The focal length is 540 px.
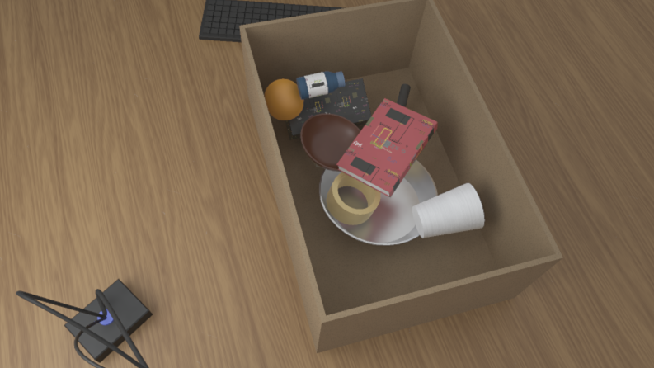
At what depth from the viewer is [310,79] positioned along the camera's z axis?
104.2cm

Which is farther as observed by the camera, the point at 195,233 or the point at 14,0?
the point at 14,0

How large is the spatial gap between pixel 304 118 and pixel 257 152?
0.426ft

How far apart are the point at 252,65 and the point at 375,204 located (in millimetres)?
349

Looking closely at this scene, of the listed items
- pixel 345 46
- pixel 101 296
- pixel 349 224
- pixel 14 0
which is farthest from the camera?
pixel 14 0

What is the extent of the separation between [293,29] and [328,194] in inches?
13.42

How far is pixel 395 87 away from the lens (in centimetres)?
128.3

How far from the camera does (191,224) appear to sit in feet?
3.588

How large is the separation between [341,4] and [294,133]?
45.8 centimetres

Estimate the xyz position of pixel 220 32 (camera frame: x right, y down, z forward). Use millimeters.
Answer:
(-257, -366, 1319)

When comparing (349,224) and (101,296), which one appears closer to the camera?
(101,296)

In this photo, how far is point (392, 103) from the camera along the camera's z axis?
1063 mm

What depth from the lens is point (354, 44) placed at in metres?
1.186

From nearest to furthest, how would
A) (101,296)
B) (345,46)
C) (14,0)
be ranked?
(101,296) → (345,46) → (14,0)

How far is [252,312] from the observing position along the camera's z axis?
1.015 metres

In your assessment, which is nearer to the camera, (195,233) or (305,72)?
(195,233)

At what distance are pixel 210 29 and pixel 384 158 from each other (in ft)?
1.965

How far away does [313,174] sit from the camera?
3.806 feet

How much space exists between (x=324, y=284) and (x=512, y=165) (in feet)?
1.348

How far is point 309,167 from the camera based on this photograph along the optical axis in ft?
3.833

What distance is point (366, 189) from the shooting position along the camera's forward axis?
1.086 m

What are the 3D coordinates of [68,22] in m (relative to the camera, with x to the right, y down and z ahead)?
(-0.628, -0.392, 1.331)

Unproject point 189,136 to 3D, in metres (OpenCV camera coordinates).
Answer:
(-0.302, -0.104, 1.193)
